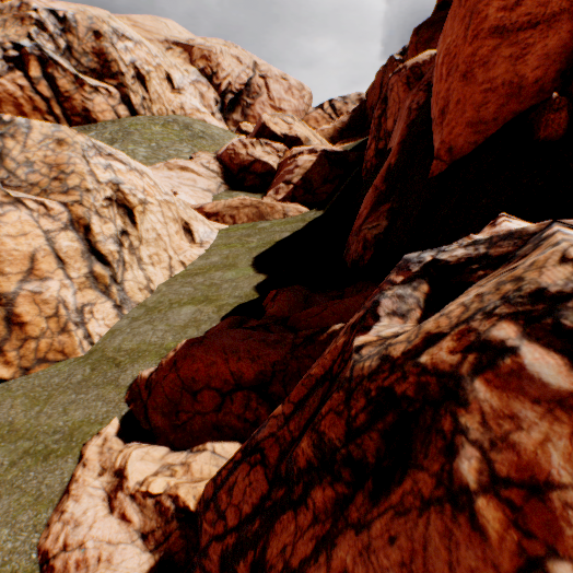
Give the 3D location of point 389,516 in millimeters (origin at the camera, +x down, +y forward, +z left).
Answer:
(1322, 1918, -594)

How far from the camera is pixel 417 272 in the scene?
364 cm

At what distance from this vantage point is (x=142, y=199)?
15.4 m

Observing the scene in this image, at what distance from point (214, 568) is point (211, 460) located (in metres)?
3.28

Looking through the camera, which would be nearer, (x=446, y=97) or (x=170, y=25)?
(x=446, y=97)

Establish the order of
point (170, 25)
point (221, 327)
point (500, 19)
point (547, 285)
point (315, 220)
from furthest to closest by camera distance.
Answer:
point (170, 25), point (315, 220), point (221, 327), point (500, 19), point (547, 285)

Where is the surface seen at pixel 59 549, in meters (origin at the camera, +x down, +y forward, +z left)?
(4.31, 5.69, 3.70)

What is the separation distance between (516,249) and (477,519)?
2.43m

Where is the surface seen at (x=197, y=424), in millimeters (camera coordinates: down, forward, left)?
(3023, 7566, 1926)

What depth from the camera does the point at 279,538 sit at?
2.75 m

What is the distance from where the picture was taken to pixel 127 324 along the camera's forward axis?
41.0ft

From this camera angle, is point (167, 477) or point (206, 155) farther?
point (206, 155)

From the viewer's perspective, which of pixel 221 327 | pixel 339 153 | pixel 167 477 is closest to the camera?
pixel 167 477

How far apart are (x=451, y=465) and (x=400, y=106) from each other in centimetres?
1584

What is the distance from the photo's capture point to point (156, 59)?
56568 mm

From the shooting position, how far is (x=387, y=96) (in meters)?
15.7

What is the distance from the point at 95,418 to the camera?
848cm

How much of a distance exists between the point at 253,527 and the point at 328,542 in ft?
3.54

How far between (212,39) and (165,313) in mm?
80300

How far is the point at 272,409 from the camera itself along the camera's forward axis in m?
7.16

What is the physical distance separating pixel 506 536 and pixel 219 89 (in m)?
79.2

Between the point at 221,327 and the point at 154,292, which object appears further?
the point at 154,292

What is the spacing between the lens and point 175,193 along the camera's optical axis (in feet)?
80.3
